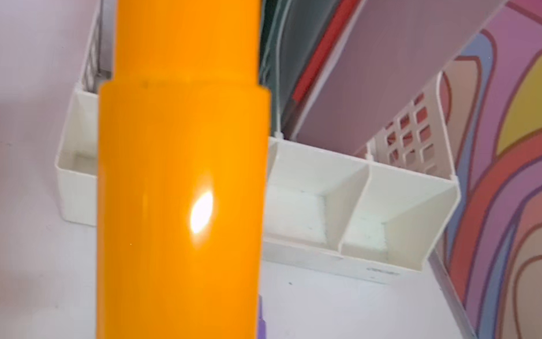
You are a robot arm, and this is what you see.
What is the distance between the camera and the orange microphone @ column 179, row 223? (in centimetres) Approximately 7 centimetres
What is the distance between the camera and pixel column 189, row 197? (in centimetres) Approximately 7 centimetres
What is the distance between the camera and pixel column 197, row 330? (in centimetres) Approximately 7 centimetres
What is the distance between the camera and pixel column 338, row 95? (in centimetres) Approximately 31 centimetres
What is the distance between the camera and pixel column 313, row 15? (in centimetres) Approximately 28 centimetres
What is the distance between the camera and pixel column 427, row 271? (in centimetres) Approximately 45 centimetres
